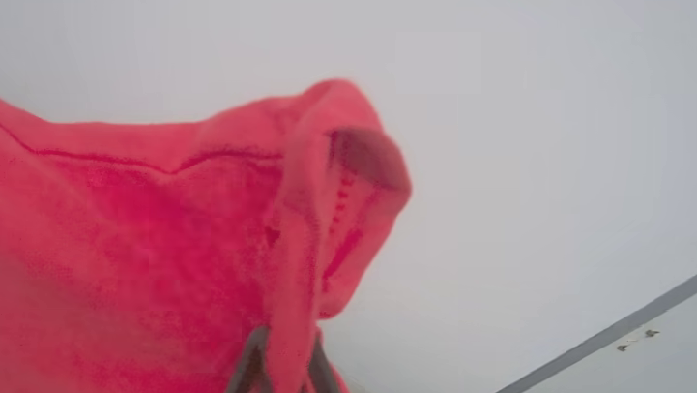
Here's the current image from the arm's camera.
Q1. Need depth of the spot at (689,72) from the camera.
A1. ~0.374 m

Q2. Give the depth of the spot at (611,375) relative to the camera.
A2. ~0.585 m

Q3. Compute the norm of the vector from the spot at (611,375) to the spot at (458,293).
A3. ~0.210 m

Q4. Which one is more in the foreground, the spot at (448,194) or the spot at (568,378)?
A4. the spot at (448,194)

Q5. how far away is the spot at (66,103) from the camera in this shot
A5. ~0.520 m

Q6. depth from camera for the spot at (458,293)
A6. ~0.557 m

